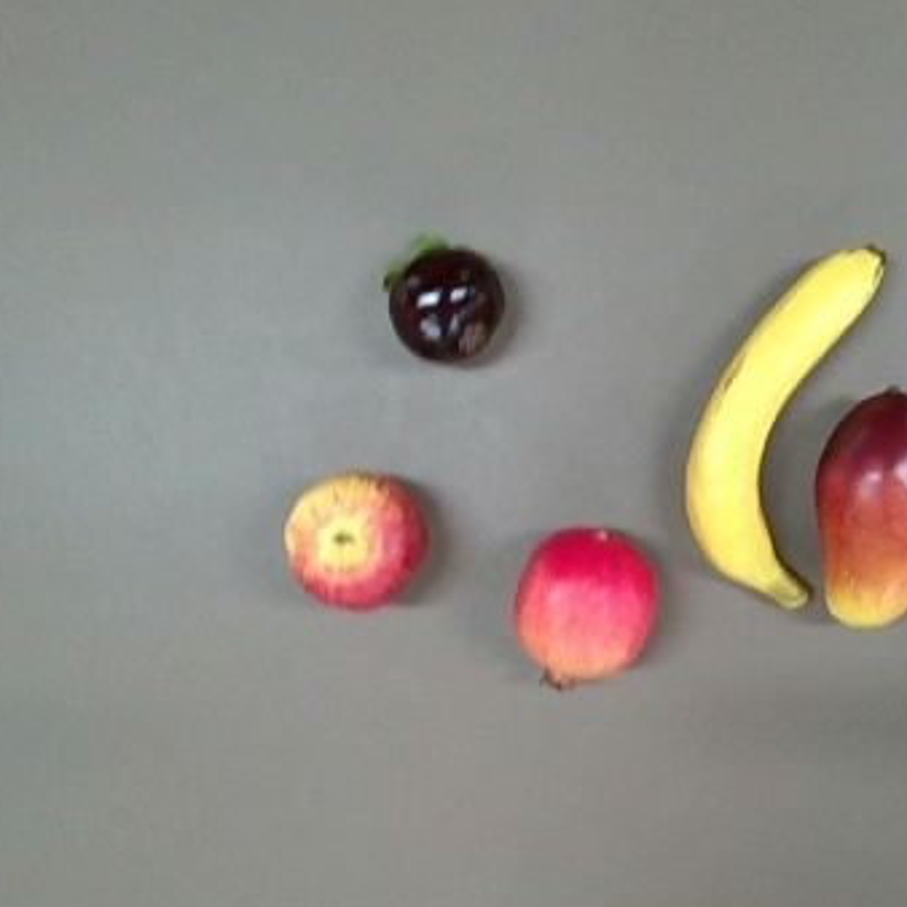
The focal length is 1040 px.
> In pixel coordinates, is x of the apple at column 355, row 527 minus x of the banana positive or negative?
negative
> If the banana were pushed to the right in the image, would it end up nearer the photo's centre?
no
